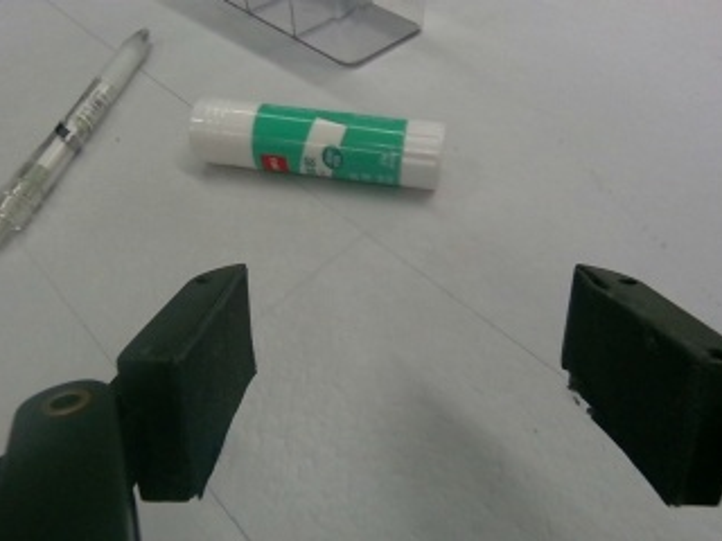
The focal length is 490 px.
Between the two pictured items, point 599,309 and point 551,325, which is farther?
point 551,325

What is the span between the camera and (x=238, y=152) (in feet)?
0.614

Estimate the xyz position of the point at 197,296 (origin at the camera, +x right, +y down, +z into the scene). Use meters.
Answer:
(-0.029, 0.005, 0.086)

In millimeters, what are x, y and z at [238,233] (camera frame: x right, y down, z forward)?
(-45, -14, 181)

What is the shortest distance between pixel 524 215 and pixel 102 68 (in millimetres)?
207

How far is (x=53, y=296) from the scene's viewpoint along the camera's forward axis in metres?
0.167

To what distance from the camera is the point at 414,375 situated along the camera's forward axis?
0.149 meters

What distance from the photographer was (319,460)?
0.440ft

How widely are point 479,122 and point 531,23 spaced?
9.7cm

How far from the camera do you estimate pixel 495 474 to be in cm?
13.2

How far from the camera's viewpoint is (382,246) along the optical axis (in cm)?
17.7

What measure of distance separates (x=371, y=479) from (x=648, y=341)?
8.2 centimetres

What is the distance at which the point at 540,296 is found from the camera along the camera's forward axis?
0.541ft

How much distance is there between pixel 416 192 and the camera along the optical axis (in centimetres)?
19.3

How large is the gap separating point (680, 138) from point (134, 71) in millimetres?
258

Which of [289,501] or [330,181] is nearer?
[289,501]

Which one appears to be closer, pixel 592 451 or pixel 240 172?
pixel 592 451

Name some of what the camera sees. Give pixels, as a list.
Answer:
- clear organiser (339, 28)
